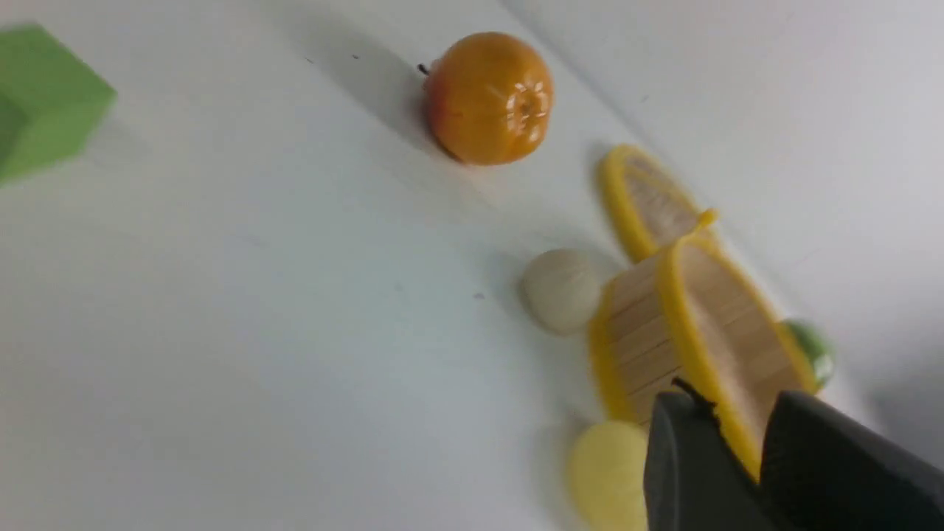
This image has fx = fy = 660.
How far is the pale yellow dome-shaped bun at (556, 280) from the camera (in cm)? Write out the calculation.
True size ~ 5.1 cm
Endpoints: (542, 253), (582, 327)
Size in the image = sqrt((582 - 542)**2 + (327 - 253)**2) = 84 px
Distance from the camera = focal length * true size / size in the image = 660 * 5.1 / 84 = 40.1 cm
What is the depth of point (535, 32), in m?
0.748
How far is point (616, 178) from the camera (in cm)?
60.7
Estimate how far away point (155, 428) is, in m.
0.196
